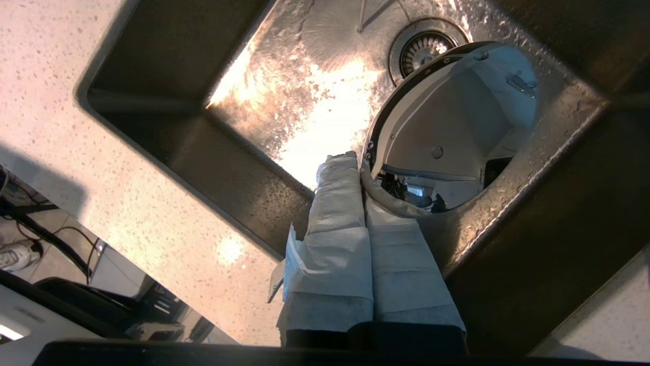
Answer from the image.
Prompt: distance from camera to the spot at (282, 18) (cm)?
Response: Approximately 47.8 cm

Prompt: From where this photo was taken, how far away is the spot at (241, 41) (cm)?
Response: Approximately 48.3 cm

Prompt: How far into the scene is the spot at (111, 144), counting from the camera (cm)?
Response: Approximately 32.6 cm

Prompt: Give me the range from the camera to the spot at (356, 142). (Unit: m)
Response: Approximately 0.493 m

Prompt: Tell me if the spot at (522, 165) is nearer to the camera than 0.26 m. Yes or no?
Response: No

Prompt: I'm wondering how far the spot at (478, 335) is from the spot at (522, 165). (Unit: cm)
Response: Approximately 24.9 cm

